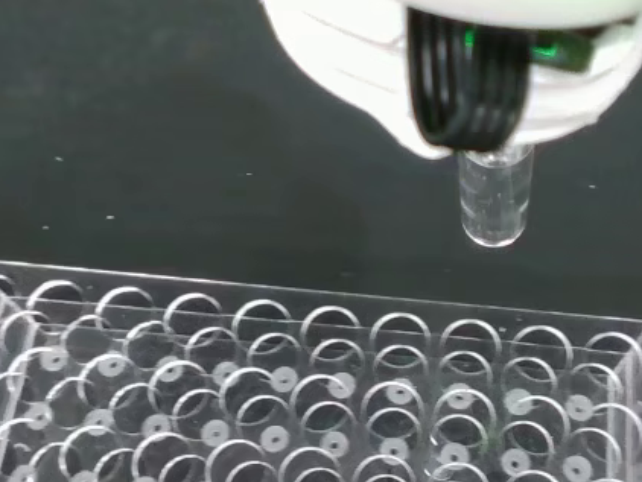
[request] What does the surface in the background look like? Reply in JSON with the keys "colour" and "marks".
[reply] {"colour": "dark grey", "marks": "a few small pale specks"}
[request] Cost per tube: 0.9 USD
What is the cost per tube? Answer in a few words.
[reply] 0.9 USD per tube
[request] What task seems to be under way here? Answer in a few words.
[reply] Placing a tube in a rack
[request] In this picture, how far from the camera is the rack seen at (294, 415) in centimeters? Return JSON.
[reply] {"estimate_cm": 37.2}
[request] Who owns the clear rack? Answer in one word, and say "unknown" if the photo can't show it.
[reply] Unknown
